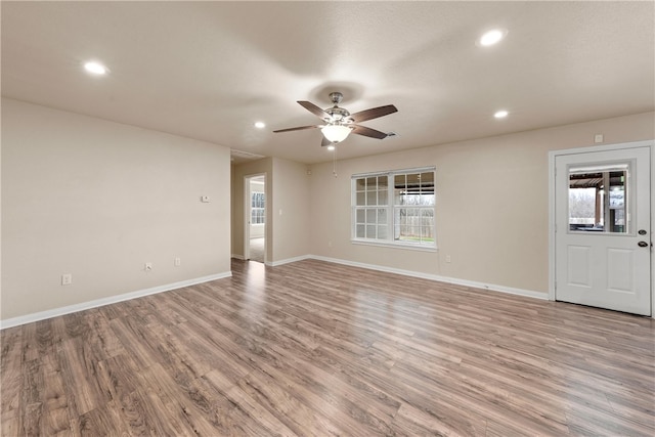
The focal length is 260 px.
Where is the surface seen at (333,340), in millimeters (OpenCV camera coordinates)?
(57, 1231, 2604)

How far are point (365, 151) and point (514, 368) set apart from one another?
4182 millimetres

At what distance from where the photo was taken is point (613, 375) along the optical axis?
204 centimetres

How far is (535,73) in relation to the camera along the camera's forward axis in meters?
2.25

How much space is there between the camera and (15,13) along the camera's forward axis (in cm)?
160

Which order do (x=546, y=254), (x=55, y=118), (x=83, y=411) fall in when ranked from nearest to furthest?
(x=83, y=411), (x=55, y=118), (x=546, y=254)

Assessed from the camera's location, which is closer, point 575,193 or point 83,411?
point 83,411

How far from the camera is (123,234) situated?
145 inches

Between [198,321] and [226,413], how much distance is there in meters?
1.60

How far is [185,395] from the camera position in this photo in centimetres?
183

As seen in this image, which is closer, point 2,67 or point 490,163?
point 2,67

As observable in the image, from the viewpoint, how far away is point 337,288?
14.1ft

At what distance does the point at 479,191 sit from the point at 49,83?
5.62 m

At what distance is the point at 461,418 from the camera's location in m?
1.64

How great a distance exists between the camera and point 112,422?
5.22 feet

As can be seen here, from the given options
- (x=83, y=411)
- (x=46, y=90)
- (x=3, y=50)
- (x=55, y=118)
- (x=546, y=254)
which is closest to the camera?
(x=83, y=411)

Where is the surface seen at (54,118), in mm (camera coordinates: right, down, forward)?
(-3310, -1217, 3125)

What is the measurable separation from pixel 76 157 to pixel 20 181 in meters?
0.59

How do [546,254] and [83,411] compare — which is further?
[546,254]

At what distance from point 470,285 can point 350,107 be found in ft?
11.7

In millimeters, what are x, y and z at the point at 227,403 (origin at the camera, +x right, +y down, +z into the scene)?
(-680, 1262, 1754)

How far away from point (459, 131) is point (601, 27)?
7.39 ft

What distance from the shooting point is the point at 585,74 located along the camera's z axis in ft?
7.42
